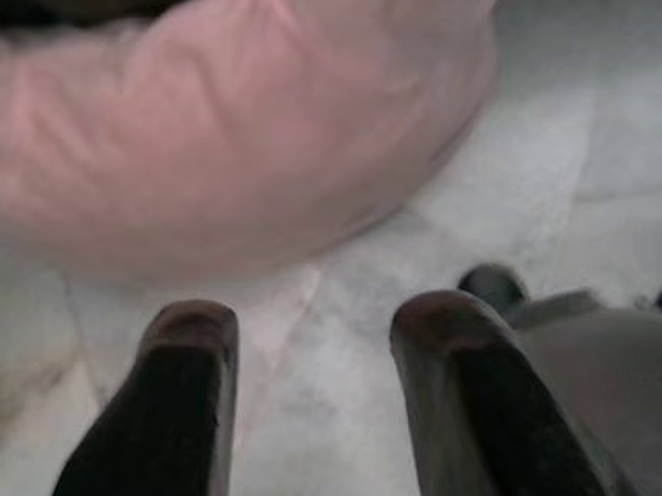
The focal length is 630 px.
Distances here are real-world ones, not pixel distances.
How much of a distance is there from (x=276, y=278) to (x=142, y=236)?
23.2 centimetres

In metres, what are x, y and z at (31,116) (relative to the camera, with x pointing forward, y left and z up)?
(0.360, 0.177, 0.078)

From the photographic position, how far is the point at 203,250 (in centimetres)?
48.4

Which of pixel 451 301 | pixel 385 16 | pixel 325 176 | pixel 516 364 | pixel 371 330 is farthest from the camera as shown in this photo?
pixel 371 330

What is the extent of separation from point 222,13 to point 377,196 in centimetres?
20.2

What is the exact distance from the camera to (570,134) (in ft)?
2.138

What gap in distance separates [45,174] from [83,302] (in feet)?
1.059

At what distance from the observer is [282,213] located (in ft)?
1.501

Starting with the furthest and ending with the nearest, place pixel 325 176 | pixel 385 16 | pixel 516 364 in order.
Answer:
1. pixel 325 176
2. pixel 385 16
3. pixel 516 364

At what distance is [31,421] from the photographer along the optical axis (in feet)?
2.168

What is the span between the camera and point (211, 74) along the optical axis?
1.180 ft

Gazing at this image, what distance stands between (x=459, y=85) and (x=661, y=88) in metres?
0.329

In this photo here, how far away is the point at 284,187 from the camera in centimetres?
42.4

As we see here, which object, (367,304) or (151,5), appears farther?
(367,304)

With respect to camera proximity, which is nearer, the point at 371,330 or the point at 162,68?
the point at 162,68

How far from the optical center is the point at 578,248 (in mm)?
643

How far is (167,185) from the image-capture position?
0.395 metres

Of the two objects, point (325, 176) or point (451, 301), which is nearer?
point (451, 301)

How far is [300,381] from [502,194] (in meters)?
0.279

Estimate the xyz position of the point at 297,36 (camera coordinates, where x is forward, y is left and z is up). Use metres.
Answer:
(0.354, 0.019, 0.117)

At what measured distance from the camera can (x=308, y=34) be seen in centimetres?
35.4

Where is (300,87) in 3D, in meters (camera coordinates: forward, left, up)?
(0.370, 0.018, 0.093)

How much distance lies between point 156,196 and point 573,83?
0.454m
